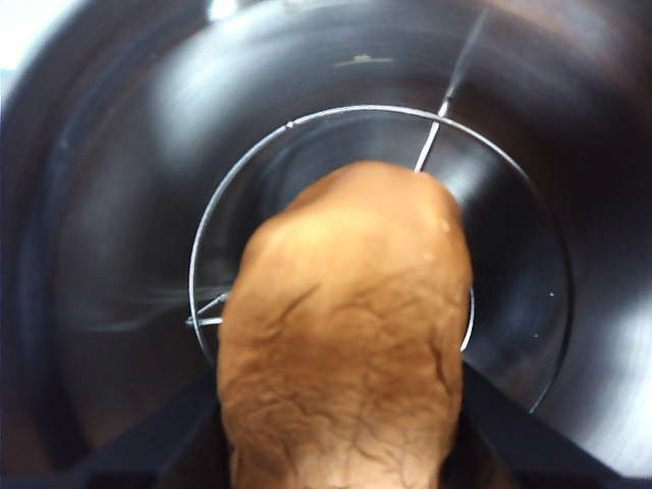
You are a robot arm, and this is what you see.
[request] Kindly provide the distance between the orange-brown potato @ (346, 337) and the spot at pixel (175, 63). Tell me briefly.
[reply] About 90 mm, straight-line.
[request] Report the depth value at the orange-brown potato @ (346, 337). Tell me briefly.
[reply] 76 mm from the camera.
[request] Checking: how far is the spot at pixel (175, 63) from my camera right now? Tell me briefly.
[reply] Approximately 122 mm.
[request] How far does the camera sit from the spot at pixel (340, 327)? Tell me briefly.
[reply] Approximately 76 mm.
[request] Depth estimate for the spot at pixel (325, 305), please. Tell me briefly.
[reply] 76 mm.
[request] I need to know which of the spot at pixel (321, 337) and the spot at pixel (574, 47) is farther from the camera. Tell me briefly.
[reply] The spot at pixel (574, 47), by depth.
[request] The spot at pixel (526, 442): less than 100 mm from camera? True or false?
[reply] true
